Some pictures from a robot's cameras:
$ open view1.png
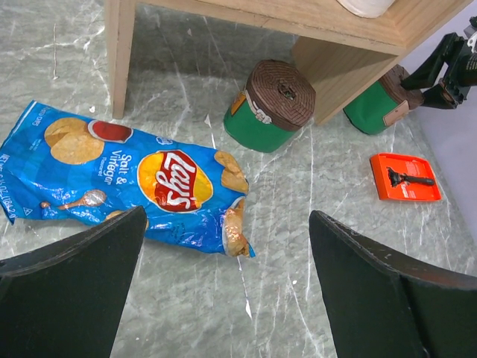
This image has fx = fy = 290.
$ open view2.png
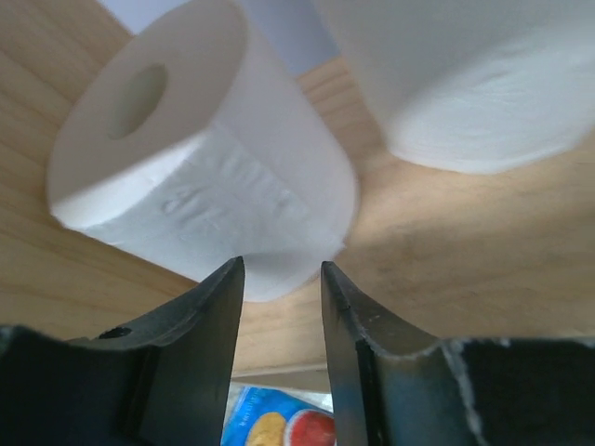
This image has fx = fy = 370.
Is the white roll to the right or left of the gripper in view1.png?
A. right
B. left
A. right
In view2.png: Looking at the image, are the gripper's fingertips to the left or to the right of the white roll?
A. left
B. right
B. right
